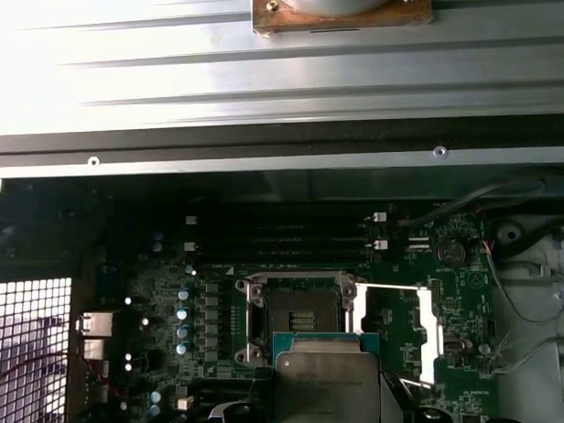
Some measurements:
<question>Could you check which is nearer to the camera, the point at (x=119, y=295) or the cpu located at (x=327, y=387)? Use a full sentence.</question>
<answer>Weighing the point at (x=119, y=295) against the cpu located at (x=327, y=387) for camera distance, the nearer is the cpu located at (x=327, y=387).</answer>
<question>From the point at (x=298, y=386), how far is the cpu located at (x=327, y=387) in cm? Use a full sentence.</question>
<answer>The real-world distance between the point at (x=298, y=386) and the cpu located at (x=327, y=387) is approximately 1.1 cm.</answer>
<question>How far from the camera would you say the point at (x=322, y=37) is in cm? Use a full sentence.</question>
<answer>Relative to the camera, the point at (x=322, y=37) sits at a depth of 32.5 cm.</answer>
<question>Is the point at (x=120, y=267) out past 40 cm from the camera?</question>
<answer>No.</answer>
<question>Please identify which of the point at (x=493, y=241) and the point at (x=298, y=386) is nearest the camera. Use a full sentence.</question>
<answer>Comparing the point at (x=493, y=241) with the point at (x=298, y=386), the nearer to the camera is the point at (x=298, y=386).</answer>
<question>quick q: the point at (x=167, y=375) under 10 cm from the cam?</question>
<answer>No.</answer>
